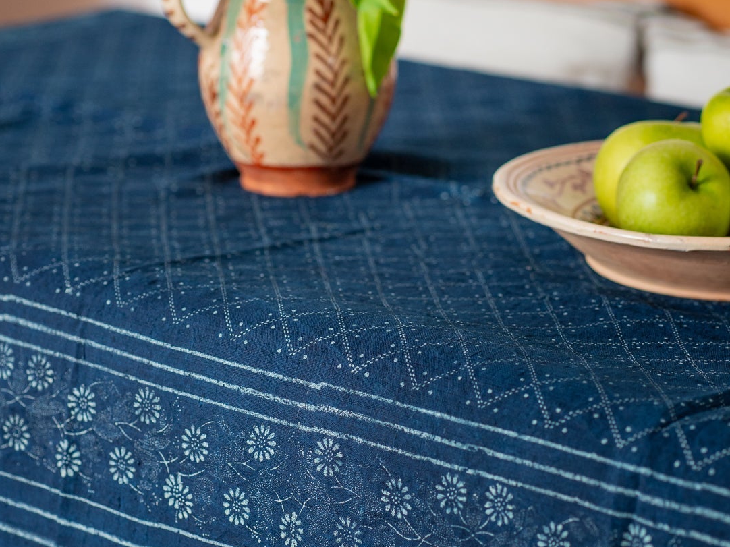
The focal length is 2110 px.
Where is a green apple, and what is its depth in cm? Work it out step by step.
Position in the image: (628, 150)
Edge pixels: (596, 187), (670, 121)
Span in the image = √((670 − 596)² + (187 − 121)²) = 99 px
True span ≈ 6.9 cm
Distance from the camera = focal length × true span ÷ span in the image = 2110 × 6.9 ÷ 99 = 147.1 cm
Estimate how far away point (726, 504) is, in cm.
117.7
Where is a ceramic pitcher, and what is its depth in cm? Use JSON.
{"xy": [282, 69], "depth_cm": 159.7}
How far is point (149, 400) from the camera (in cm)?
135.8
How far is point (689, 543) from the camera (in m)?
1.182
